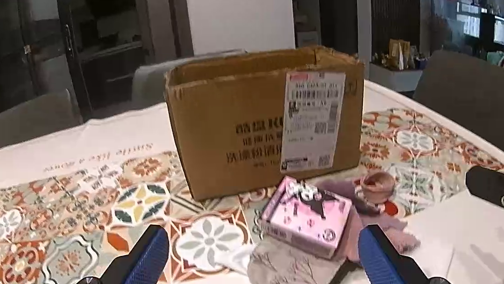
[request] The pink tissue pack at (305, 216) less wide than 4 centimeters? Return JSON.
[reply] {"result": false}
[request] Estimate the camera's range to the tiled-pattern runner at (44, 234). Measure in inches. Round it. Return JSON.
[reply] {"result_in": 11}
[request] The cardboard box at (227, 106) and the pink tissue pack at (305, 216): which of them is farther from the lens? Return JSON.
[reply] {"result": "cardboard box"}
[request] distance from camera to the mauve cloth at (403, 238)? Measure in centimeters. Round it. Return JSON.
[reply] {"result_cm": 24}
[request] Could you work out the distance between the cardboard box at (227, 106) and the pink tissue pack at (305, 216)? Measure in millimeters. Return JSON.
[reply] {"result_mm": 139}
